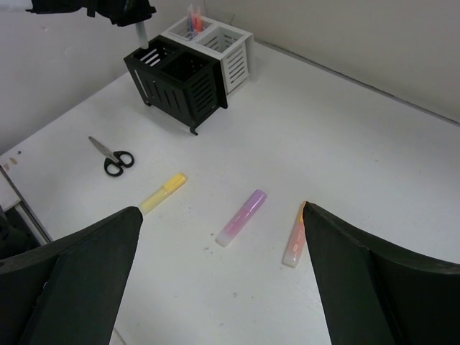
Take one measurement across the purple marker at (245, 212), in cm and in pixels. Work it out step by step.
Physical size: about 12.2 cm
Edges: (219, 243), (263, 192)
Size in pixels = sqrt((263 - 219)^2 + (243 - 192)^2) = 67 px
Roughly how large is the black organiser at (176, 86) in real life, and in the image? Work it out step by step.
Physical size: about 23.0 cm
Edges: (134, 52), (224, 108)
Size in pixels = sqrt((224 - 134)^2 + (108 - 52)^2) = 106 px
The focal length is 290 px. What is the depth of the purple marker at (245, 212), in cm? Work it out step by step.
Distance from the camera = focal length * physical size / size in pixels = 290 * 12.2 / 67 = 52.8 cm
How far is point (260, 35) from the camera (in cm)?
82.3
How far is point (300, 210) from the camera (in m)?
0.500
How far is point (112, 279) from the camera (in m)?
0.114
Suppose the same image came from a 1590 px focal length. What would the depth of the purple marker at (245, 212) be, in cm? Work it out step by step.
Distance from the camera = focal length * physical size / size in pixels = 1590 * 12.2 / 67 = 289.5 cm
